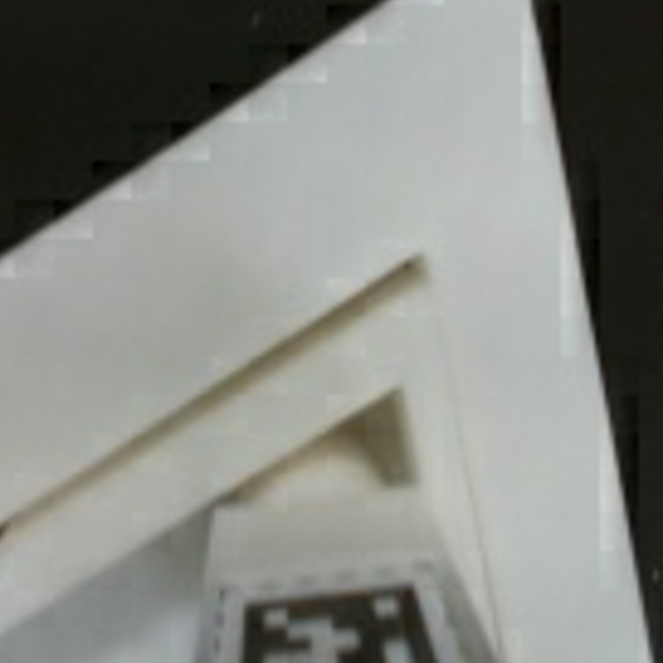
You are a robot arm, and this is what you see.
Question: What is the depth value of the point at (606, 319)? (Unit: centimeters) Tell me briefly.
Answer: The estimated depth of the point at (606, 319) from the camera is 14.3 cm.

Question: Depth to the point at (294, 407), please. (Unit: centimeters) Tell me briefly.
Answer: The camera sees the point at (294, 407) at a depth of 11.3 cm.

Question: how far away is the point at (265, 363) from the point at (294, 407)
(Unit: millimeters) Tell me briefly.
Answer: The estimated distance from the point at (265, 363) to the point at (294, 407) is 6 mm.

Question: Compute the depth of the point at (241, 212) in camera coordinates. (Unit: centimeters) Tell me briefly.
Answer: The point at (241, 212) appears at a camera distance of 11.1 cm.

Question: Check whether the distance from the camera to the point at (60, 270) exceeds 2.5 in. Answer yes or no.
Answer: yes

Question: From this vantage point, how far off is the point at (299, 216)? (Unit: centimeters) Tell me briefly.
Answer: From the lens, the point at (299, 216) is about 11.1 cm away.

